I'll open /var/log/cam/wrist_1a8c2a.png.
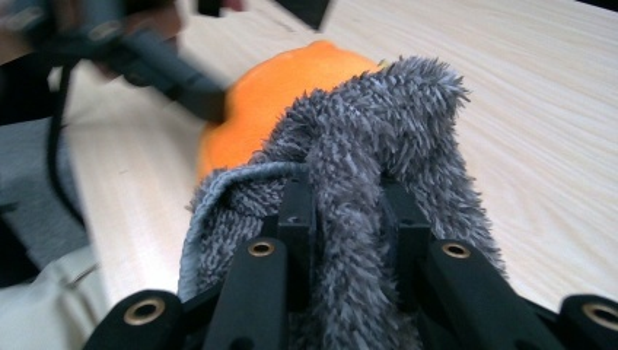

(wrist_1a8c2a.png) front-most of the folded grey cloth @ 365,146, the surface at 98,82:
folded grey cloth @ 365,146
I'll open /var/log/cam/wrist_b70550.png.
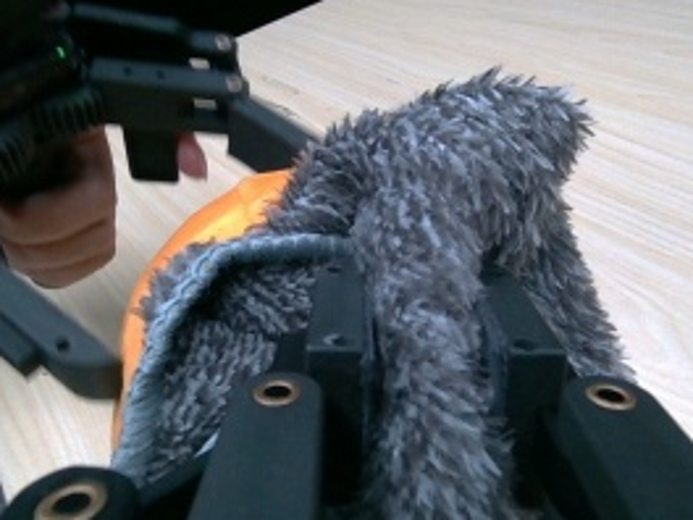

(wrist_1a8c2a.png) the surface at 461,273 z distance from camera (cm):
6.0
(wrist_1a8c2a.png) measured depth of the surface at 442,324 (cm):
6.2
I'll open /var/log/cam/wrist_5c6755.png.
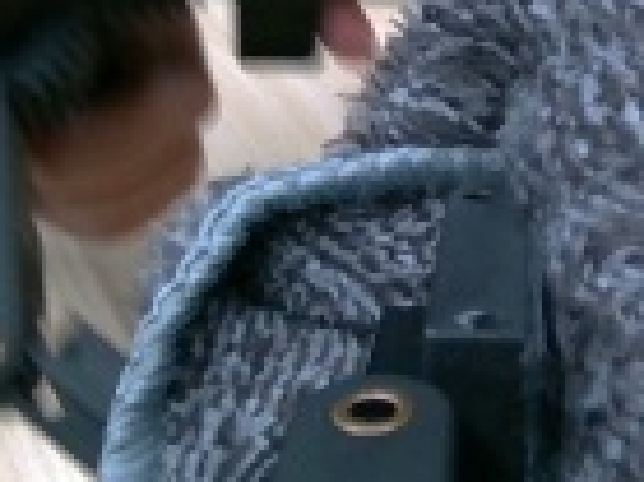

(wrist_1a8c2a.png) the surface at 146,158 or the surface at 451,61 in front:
surface at 146,158
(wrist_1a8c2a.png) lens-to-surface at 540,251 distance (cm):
18.8
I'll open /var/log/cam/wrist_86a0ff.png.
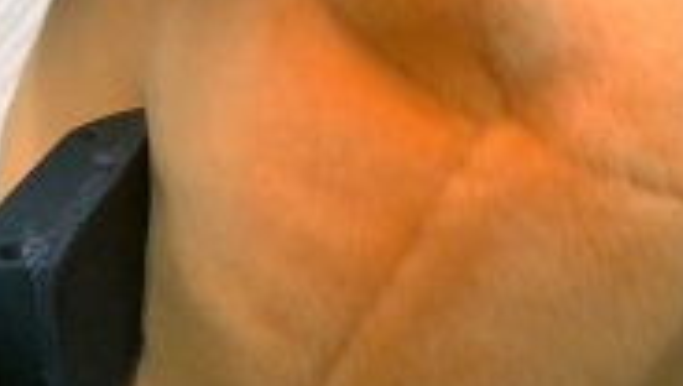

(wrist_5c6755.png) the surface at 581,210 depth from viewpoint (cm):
8.6
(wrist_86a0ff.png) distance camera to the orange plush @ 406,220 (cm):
7.2
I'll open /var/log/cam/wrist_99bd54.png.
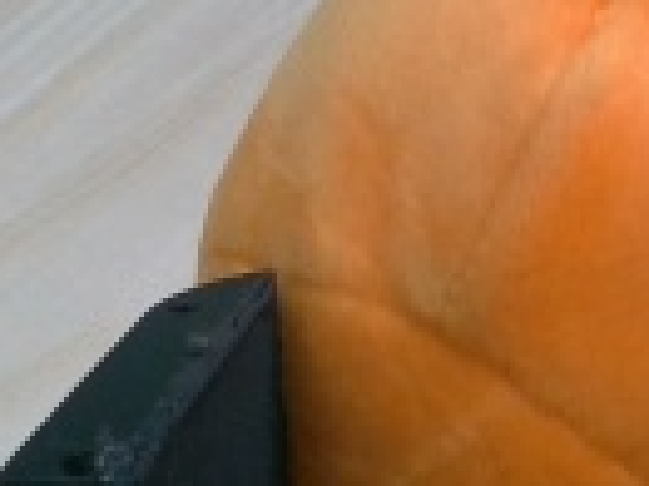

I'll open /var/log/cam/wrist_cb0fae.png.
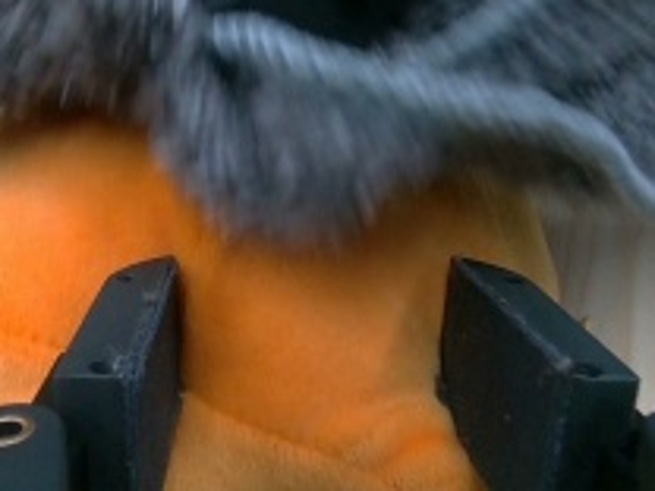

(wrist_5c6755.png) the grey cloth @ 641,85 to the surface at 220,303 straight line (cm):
5.2
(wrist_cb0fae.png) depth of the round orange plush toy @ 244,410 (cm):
9.0
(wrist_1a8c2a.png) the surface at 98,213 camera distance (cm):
22.0
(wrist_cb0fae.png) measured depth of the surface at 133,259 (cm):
9.1
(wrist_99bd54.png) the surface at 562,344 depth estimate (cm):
8.2
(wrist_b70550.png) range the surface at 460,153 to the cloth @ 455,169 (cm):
0.3
